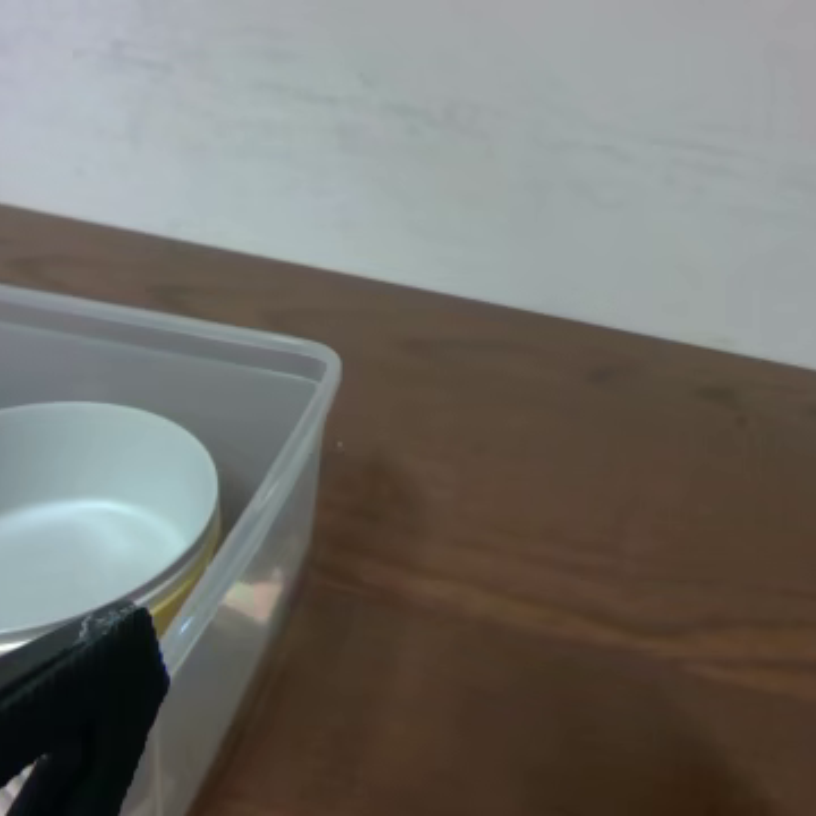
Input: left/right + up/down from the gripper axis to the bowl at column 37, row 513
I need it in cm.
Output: Shift 18.8 cm to the left and 9.1 cm down.
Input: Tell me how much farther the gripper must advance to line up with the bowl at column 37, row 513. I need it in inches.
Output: Around 7.0 in forward.
